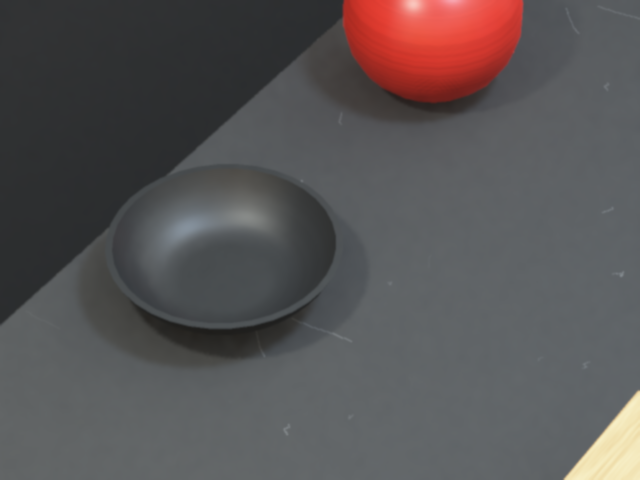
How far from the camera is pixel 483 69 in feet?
3.251

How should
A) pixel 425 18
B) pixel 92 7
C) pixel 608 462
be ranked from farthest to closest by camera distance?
pixel 92 7 → pixel 425 18 → pixel 608 462

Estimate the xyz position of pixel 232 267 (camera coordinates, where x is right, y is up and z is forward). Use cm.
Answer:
(-3.8, -1.2, 94.1)

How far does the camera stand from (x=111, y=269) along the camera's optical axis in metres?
0.911

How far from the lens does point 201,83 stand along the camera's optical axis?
4.192ft

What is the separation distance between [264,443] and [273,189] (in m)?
0.133

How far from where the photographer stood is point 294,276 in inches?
36.81

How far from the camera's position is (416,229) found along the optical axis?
3.162 feet

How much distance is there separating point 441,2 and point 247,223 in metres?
0.133

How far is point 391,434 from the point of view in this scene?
0.876 metres

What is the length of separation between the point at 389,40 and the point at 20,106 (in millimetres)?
240

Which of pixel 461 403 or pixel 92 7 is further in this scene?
pixel 92 7

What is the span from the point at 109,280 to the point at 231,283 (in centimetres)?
5.4

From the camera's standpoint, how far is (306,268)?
0.934m

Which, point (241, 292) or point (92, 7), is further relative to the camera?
point (92, 7)

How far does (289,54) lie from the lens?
1.356 meters

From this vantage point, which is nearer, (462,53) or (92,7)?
(462,53)

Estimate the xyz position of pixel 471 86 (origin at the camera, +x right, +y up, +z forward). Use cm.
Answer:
(7.0, 7.1, 99.8)

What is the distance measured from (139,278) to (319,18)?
0.476 m

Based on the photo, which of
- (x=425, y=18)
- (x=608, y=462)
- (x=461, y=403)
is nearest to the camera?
(x=608, y=462)

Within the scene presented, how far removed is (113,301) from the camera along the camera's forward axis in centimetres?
93.2

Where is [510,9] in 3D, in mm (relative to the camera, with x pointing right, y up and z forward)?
(87, 106, 989)

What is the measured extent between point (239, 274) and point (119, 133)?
11.99 inches
